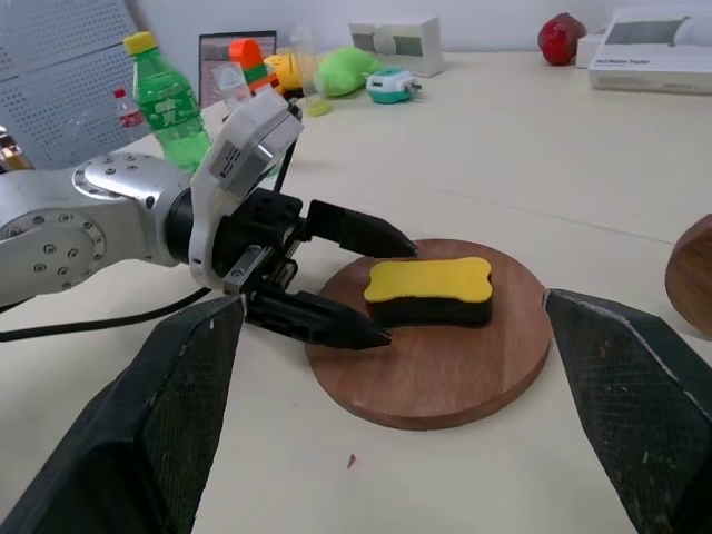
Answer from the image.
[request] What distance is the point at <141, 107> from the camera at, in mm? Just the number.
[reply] 472
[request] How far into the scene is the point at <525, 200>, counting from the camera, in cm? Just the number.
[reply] 34
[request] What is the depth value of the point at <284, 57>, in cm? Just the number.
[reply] 71
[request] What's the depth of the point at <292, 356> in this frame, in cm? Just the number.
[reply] 26
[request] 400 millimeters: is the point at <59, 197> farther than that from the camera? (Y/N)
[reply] N.
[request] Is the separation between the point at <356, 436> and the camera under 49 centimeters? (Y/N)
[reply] Y.
